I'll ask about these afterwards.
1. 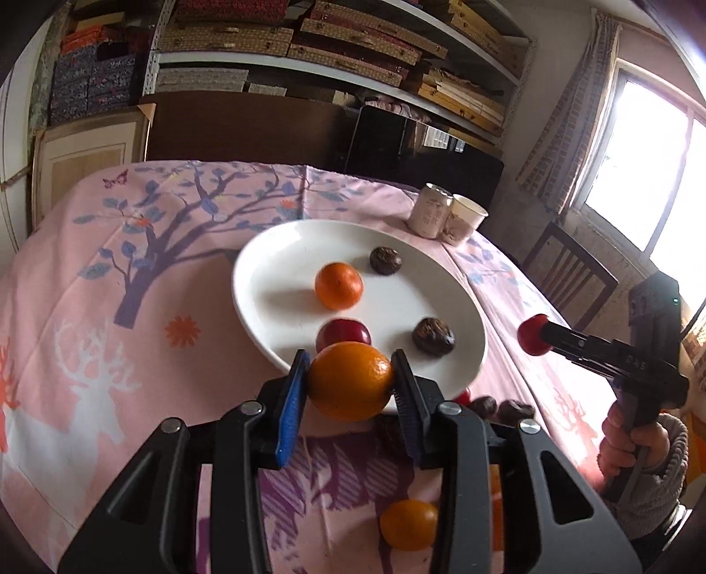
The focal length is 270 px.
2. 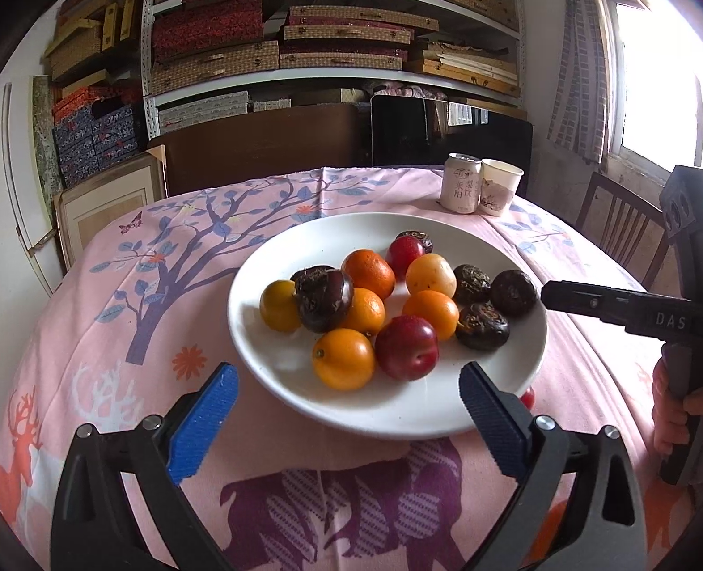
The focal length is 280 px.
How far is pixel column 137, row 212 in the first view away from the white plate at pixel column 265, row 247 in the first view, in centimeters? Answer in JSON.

{"answer_cm": 22.7}

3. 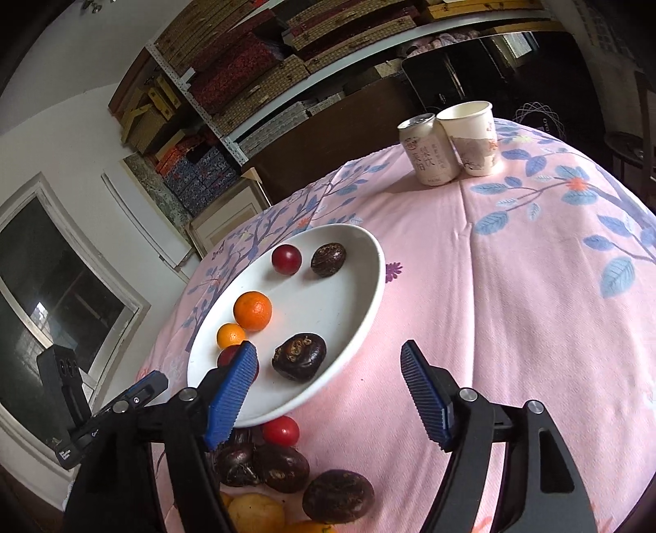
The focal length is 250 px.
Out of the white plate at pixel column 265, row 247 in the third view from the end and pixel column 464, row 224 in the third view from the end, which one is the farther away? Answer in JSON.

{"answer": "pixel column 464, row 224 in the third view from the end"}

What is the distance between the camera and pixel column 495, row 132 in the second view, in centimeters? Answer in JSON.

{"answer_cm": 108.6}

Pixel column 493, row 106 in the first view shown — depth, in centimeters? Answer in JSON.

{"answer_cm": 114.7}

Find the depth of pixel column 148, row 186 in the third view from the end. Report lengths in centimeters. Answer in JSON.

{"answer_cm": 34.0}

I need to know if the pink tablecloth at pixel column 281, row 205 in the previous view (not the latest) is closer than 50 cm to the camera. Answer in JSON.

{"answer": true}

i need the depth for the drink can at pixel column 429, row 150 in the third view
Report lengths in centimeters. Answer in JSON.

{"answer_cm": 26.4}

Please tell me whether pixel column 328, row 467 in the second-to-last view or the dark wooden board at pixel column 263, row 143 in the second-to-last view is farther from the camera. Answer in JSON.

{"answer": "dark wooden board at pixel column 263, row 143 in the second-to-last view"}

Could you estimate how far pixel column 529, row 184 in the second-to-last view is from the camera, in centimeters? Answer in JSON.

{"answer_cm": 130.3}

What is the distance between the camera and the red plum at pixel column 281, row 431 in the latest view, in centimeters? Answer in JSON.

{"answer_cm": 15.6}

